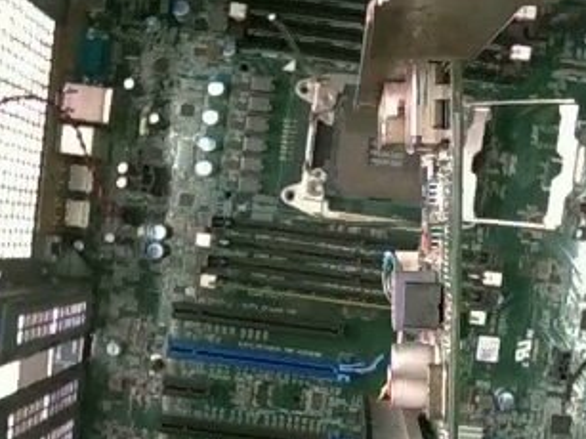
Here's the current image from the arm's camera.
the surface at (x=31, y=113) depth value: 357 mm
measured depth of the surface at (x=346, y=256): 396 mm
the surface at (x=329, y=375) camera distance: 388 mm
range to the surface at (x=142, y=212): 405 mm
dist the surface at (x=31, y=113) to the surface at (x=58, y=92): 26 mm
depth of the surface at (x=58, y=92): 379 mm
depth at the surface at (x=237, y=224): 397 mm
